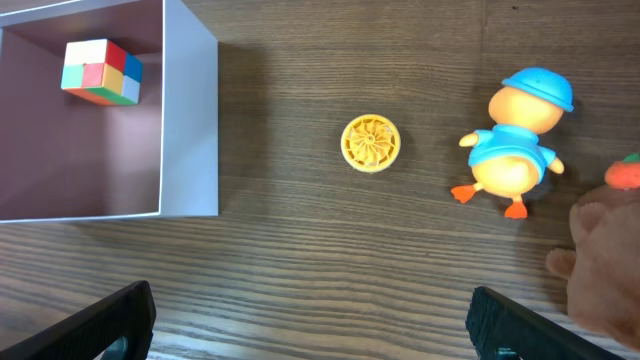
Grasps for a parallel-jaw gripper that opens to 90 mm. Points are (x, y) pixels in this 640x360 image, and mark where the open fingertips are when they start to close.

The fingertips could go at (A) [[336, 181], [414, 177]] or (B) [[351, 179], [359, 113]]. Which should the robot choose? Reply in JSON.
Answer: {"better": "B", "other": "slips"}

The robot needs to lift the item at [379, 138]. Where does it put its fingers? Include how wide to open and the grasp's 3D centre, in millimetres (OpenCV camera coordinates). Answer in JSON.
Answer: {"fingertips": [[333, 151], [410, 142]], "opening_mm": 71, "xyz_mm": [50, -29, 301]}

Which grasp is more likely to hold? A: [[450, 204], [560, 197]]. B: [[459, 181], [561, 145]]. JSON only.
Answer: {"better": "B", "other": "slips"}

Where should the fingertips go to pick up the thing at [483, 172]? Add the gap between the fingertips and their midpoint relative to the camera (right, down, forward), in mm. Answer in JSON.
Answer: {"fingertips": [[448, 149], [557, 146]], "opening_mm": 85, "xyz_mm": [154, -26, 268]}

